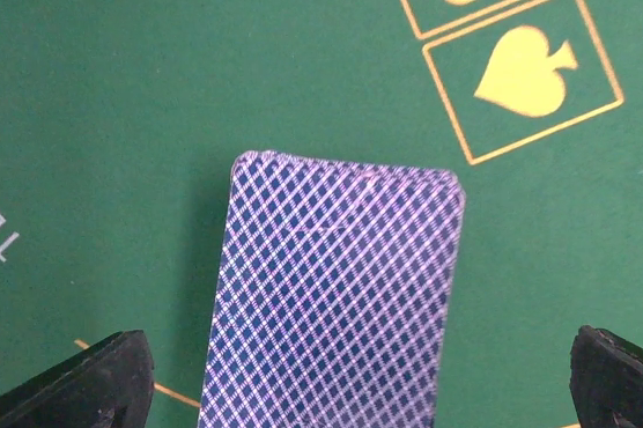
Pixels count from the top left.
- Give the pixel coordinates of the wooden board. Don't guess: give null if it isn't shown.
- null
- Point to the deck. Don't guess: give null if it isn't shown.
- x=333, y=307
